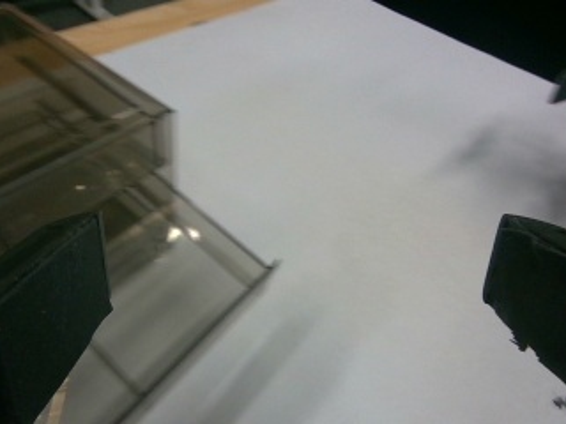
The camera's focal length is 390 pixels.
Question: Any idea how far the point at [220, 230] is from the point at [526, 265], in m?
Answer: 0.206

Question: camera to the point at [430, 237] distance pls
Report lengths in m.
Answer: 0.297

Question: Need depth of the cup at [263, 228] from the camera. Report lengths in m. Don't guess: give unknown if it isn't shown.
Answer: unknown

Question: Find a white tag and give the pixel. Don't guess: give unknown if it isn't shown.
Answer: unknown

